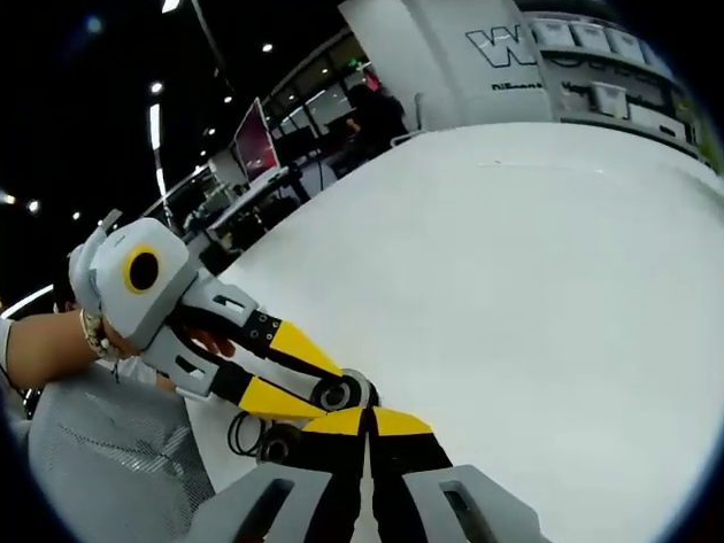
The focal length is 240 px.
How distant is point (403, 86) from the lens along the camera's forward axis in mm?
1779

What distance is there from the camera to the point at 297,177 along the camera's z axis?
28.14 inches

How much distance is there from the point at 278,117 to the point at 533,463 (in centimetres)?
451.5

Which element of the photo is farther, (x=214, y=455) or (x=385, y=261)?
(x=385, y=261)

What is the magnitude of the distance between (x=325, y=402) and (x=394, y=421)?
59 mm

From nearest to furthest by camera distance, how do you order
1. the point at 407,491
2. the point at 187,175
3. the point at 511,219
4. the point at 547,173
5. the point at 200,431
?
the point at 407,491 → the point at 200,431 → the point at 511,219 → the point at 547,173 → the point at 187,175

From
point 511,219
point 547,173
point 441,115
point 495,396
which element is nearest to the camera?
point 495,396

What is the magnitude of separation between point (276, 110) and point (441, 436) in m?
4.491

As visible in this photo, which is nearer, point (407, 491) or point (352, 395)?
point (407, 491)

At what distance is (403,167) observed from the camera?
56.5 centimetres

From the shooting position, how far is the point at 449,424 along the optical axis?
0.106m

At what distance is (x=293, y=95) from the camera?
9.884 feet

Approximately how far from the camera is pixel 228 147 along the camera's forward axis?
385.0 centimetres

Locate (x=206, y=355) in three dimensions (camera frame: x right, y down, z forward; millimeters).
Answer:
(-100, 51, 125)

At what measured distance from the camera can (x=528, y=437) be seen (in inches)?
3.10

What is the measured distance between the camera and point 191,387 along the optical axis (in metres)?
0.106

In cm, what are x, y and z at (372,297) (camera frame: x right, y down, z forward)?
(1.0, 2.4, 21.8)

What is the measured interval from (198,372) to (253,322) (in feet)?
0.169

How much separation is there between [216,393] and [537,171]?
46.7cm

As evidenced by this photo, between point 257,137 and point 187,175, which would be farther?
point 187,175

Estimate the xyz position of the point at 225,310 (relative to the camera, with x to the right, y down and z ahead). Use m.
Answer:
(-0.092, 0.025, 0.144)

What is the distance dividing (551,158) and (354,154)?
73.75 inches

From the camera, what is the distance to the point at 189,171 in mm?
3569
